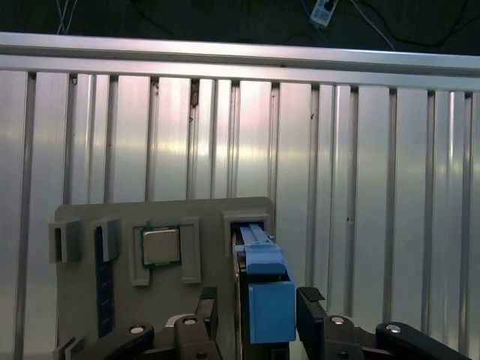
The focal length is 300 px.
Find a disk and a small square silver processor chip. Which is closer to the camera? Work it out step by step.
Disk: pixel (266, 300), depth: about 13.1 cm
Small square silver processor chip: pixel (160, 247), depth: about 27.1 cm
Comparison: 13.1 < 27.1
Closer to the camera: disk
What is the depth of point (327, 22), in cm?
113.7
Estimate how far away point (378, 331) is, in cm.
10.8
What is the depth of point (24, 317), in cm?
28.4
